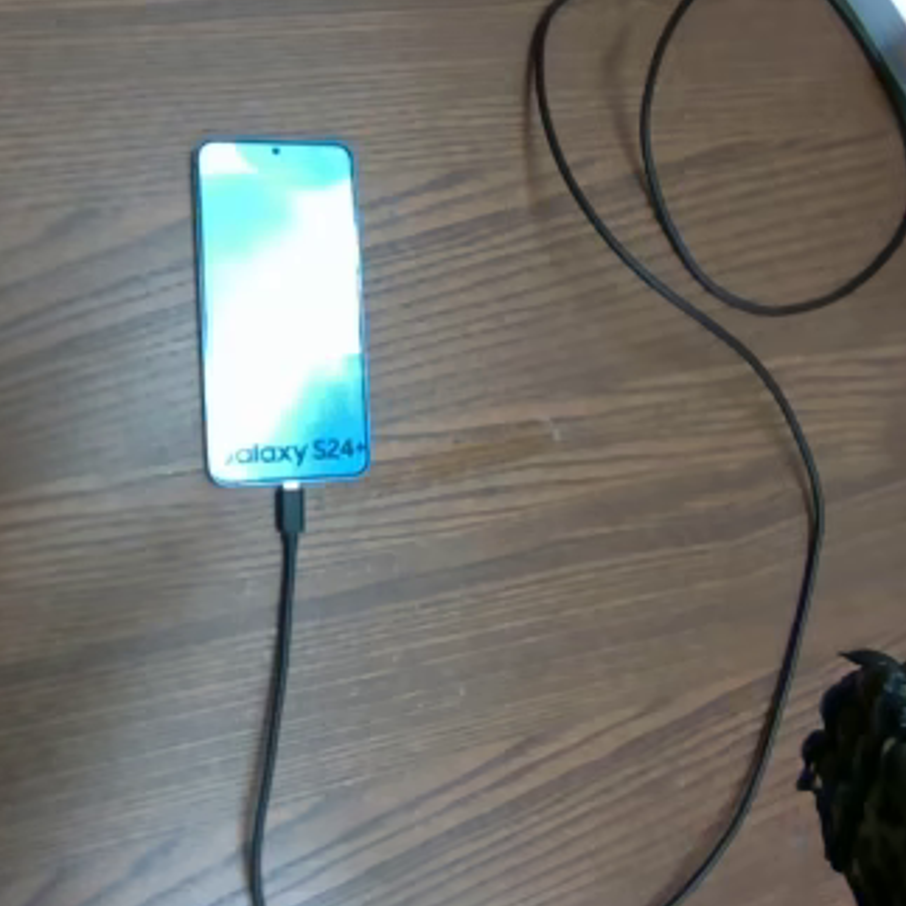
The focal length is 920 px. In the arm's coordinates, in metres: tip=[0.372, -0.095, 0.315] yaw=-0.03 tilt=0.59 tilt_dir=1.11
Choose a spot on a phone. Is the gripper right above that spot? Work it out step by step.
Phone: at (279, 245)
Spot straight below the gripper: (127, 536)
Gap right in the picture ≈ 0.064 m
Gap up in the picture ≈ 0.133 m
Picture right, in the arm's axes = (cos(yaw), sin(yaw)) = (cos(-0.03), sin(-0.03)) = (1.000, -0.030)
Picture up, in the arm's axes = (-sin(yaw), cos(yaw)) = (0.030, 1.000)
Move = gap right · picture right + gap up · picture up = 0.064 · (1.000, -0.030) + 0.133 · (0.030, 1.000) = (0.068, 0.131) m
Target = tip + move = (0.372, -0.095) + (0.068, 0.131) = (0.440, 0.036) m
Length of the move = √(0.068² + 0.131²) = 0.148 m
Lined up (within 0.02 m)? 0.148 ≥ 0.02, so no
